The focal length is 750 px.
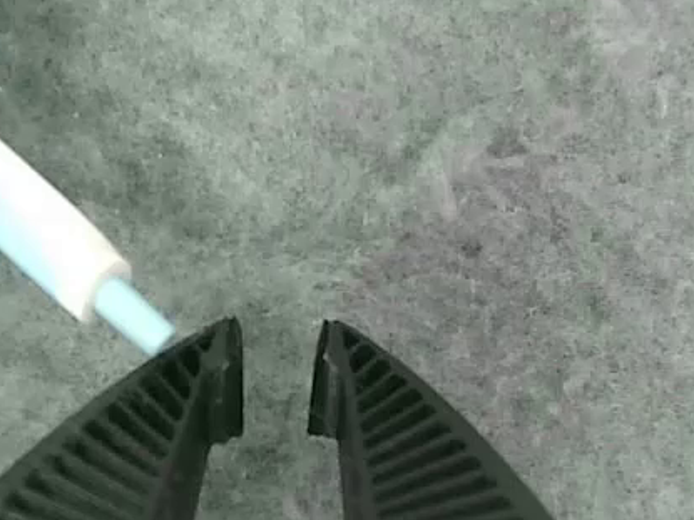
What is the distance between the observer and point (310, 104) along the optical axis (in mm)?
155

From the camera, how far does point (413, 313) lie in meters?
0.154

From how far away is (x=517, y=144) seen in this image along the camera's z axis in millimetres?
166

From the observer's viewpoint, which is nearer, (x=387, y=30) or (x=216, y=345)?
(x=216, y=345)

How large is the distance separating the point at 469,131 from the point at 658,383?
2.64 inches

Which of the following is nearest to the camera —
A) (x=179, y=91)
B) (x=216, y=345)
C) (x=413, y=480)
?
(x=413, y=480)

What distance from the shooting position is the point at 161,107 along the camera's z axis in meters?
0.147

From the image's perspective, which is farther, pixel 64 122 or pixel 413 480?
pixel 64 122

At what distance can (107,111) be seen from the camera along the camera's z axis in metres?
0.144

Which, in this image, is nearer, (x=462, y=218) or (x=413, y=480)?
(x=413, y=480)

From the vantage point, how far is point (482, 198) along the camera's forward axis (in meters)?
0.162

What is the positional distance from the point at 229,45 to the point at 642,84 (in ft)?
0.313

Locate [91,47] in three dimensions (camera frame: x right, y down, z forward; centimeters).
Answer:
(-5.1, -4.2, 14.5)

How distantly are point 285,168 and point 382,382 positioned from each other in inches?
2.13

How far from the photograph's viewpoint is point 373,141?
158mm

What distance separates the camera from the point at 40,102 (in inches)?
5.54

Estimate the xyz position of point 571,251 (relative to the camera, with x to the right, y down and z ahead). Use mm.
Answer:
(48, -2, 166)

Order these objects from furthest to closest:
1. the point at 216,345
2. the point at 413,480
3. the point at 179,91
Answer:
the point at 179,91 → the point at 216,345 → the point at 413,480

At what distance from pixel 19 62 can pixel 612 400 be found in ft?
0.453

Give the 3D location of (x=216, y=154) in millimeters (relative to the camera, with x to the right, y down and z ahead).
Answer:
(-26, -21, 148)

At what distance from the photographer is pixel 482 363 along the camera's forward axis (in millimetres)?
157

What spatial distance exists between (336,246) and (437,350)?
0.096 ft

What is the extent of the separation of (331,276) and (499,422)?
4.5 cm
